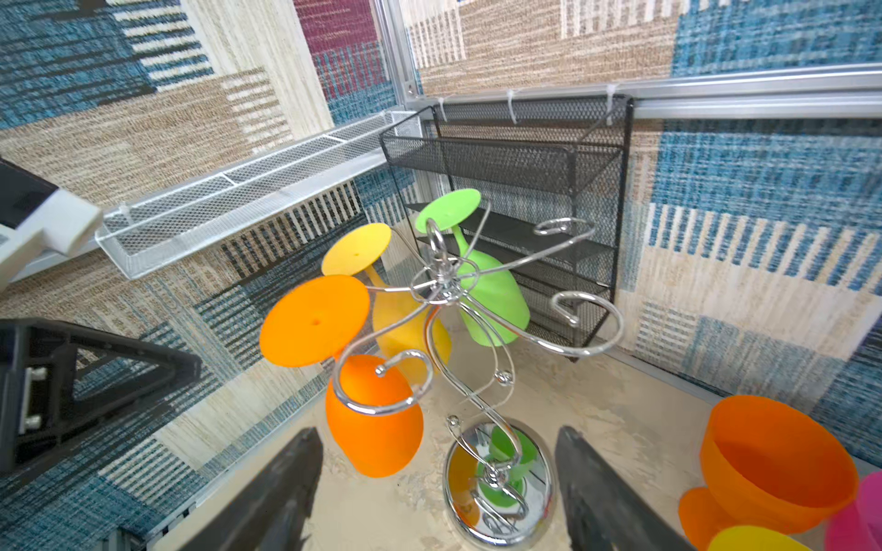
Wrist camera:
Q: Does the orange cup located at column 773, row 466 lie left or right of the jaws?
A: right
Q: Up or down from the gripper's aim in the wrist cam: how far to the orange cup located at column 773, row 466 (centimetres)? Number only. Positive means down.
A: 18.6
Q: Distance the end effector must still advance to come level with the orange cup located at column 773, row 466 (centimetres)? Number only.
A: 11.9
